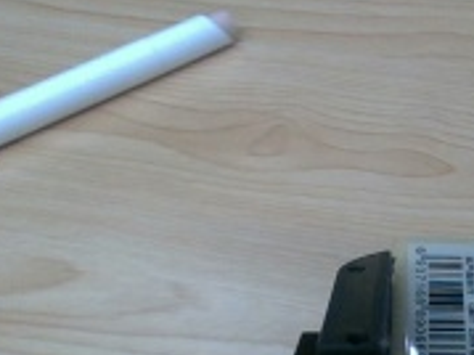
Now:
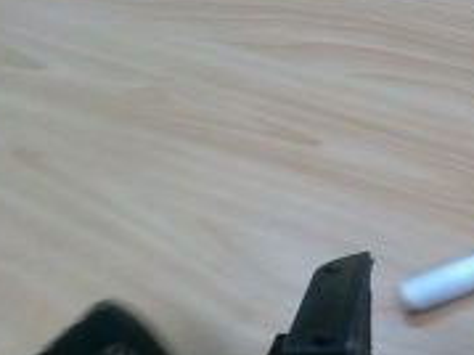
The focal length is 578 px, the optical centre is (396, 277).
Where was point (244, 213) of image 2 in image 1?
out of view
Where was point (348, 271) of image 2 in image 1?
on the gripper
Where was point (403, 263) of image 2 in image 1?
out of view
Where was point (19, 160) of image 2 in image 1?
out of view
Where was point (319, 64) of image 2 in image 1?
out of view
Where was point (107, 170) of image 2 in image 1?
out of view
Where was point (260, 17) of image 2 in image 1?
out of view
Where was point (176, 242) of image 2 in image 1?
out of view
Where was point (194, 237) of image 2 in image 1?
out of view
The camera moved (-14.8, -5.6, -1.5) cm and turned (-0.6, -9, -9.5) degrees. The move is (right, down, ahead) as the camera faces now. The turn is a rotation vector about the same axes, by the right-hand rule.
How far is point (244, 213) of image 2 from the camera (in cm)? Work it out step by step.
In image 1: out of view, so can't triangulate
Estimated depth ≈ 24.7 cm
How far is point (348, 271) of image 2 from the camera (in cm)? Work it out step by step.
In image 1: it moves with the camera, so can't triangulate
Estimated depth ≈ 10.2 cm
